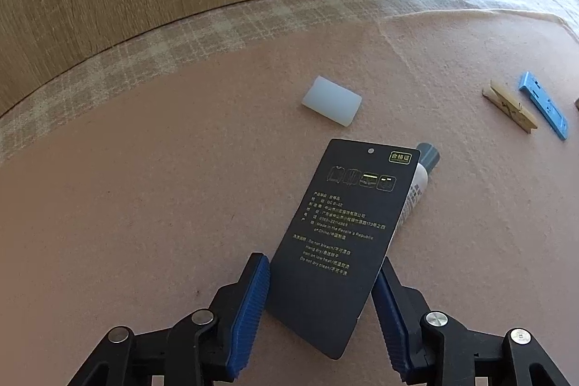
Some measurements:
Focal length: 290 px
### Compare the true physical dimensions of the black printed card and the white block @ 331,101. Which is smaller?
the white block

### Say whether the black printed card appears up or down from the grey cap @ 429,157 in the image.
down

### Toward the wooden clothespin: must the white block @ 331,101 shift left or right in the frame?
right

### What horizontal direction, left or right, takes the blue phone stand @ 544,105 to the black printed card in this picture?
left

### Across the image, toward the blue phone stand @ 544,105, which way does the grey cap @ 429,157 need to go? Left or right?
right

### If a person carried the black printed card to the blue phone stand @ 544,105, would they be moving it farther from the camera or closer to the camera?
farther

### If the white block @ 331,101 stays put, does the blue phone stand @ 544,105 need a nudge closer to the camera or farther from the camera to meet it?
closer

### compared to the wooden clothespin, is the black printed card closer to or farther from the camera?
closer

